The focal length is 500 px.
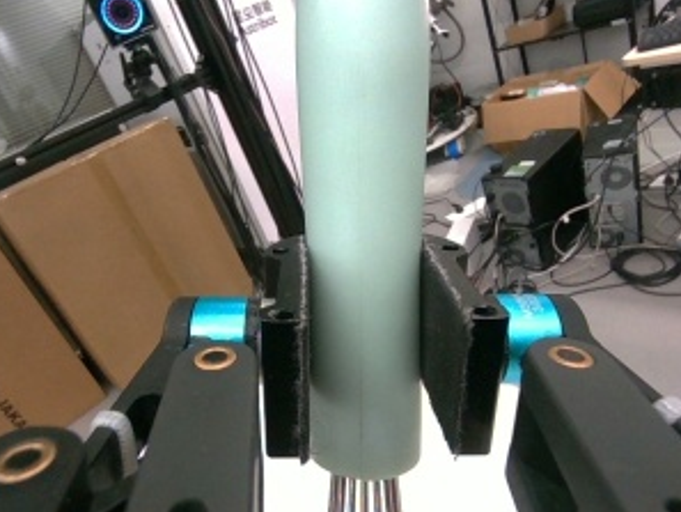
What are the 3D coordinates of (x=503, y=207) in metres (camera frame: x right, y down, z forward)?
(0.544, -0.161, 1.712)

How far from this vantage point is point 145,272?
199.1 cm

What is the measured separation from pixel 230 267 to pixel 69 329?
0.716 m

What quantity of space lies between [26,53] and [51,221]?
2.951ft

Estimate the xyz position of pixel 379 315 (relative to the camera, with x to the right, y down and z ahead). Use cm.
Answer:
(0.7, 1.1, 9.6)

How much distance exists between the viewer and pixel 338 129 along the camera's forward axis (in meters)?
0.089

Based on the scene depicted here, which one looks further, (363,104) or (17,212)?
(17,212)

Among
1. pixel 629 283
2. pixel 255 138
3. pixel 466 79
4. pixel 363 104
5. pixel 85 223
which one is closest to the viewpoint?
pixel 363 104

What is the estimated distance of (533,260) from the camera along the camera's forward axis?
175.3 centimetres

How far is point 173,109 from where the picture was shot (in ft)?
7.044

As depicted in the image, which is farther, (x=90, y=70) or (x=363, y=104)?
(x=90, y=70)

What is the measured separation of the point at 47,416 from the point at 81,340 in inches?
13.11

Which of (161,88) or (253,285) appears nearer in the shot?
(161,88)

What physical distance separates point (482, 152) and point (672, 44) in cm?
157.9

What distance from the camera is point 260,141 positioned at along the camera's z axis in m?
1.473

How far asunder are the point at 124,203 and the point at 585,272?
168.9 cm

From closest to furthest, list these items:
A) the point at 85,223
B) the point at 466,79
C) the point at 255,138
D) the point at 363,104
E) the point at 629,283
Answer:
the point at 363,104 → the point at 255,138 → the point at 629,283 → the point at 85,223 → the point at 466,79

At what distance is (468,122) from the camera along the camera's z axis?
300.5cm

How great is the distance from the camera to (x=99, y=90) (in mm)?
2300

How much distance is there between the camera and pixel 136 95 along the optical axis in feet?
4.268

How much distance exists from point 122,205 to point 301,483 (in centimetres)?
165.9

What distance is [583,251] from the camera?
5.851ft

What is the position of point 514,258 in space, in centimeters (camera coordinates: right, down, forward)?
(61.1, 0.9, 179.7)
